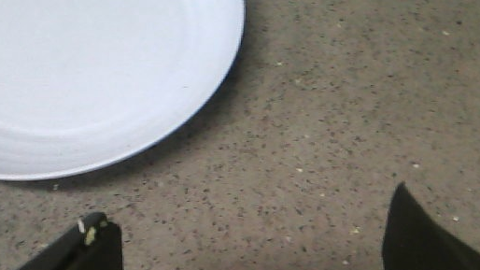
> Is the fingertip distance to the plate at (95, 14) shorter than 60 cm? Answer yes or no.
Yes
